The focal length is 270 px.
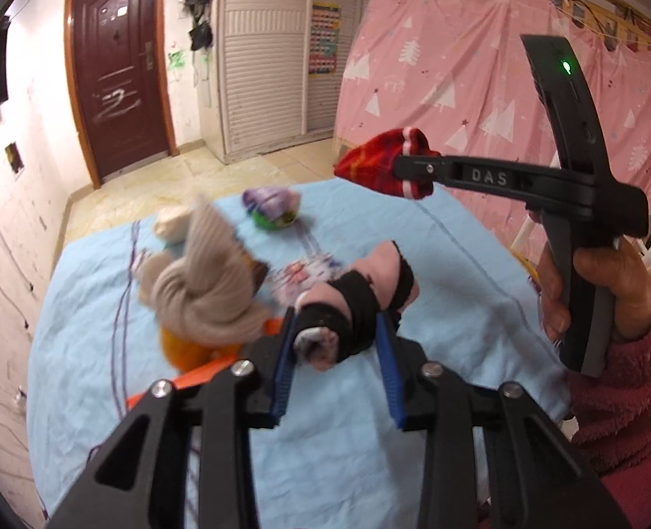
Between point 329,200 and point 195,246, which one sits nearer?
point 195,246

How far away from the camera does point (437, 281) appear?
0.843 feet

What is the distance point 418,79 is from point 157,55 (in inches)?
81.44

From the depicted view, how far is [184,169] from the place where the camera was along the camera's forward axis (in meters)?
1.939

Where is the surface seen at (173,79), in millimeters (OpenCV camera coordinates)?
(-1330, -1563, 1670)

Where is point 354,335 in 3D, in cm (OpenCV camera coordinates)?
(1.2, 3.1, 11.6)

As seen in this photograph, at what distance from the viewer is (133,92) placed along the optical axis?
152.4 centimetres

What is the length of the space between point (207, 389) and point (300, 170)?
6.620 feet

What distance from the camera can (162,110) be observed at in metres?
1.803

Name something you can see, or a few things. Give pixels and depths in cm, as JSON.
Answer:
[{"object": "cartoon-printed bag", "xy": [306, 276], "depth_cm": 21.4}, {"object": "orange fruit", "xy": [184, 351], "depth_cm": 16.2}, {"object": "purple hat", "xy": [270, 205], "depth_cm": 27.5}, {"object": "blue table", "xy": [443, 258], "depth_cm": 28.2}]

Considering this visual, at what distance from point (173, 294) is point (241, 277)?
47mm

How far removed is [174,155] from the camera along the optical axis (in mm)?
2129

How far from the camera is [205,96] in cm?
173.3

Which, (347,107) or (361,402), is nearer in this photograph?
(361,402)

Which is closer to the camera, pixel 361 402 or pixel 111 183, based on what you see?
pixel 361 402

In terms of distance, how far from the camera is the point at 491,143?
3.534 ft

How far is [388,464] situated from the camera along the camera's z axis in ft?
0.452

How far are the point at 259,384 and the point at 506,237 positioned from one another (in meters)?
1.423
